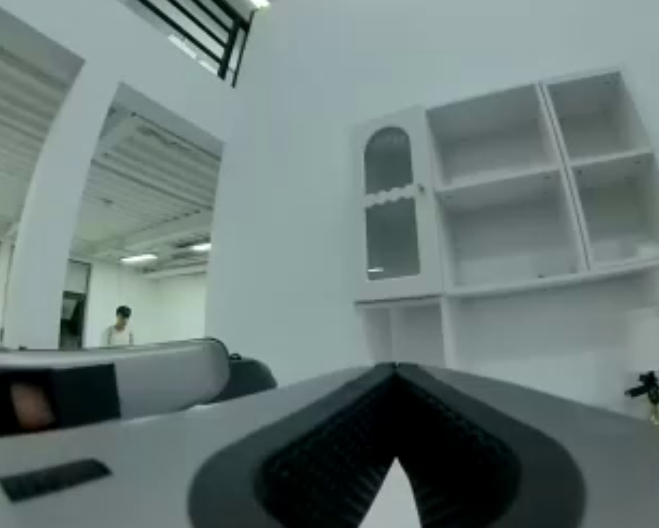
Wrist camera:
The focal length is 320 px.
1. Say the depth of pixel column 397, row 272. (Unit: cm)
96.8 centimetres or so.
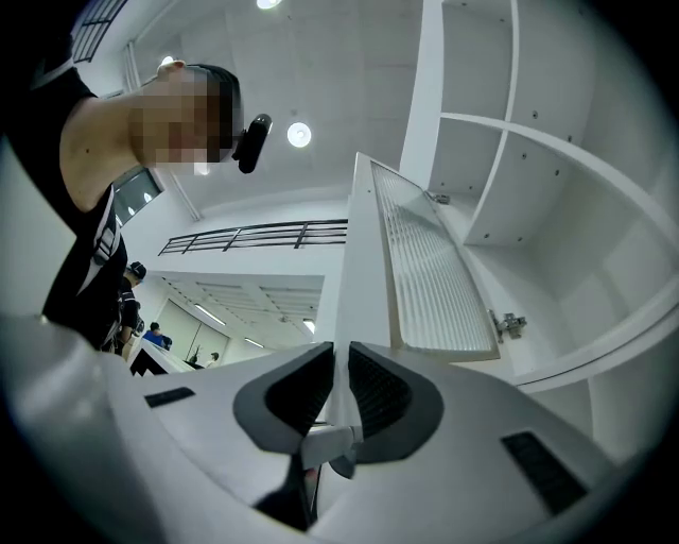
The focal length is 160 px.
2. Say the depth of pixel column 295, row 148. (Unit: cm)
312.7 centimetres or so.
